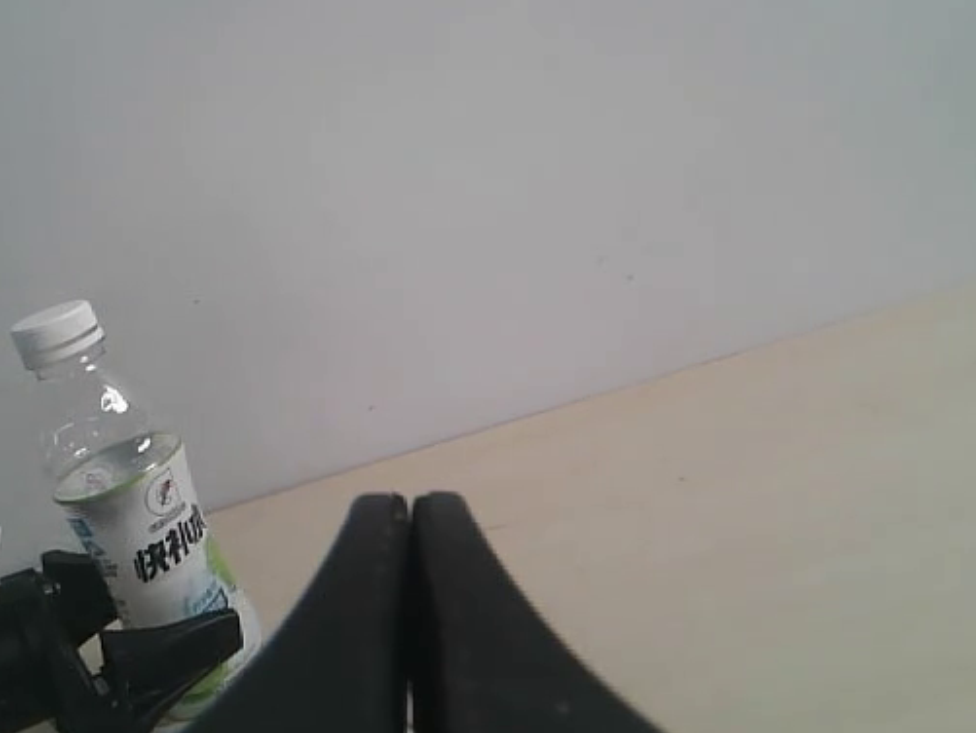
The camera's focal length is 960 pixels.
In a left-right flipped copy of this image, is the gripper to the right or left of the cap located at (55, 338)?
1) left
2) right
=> 1
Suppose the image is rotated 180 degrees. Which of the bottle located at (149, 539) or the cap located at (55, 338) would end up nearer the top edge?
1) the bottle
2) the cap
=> 1
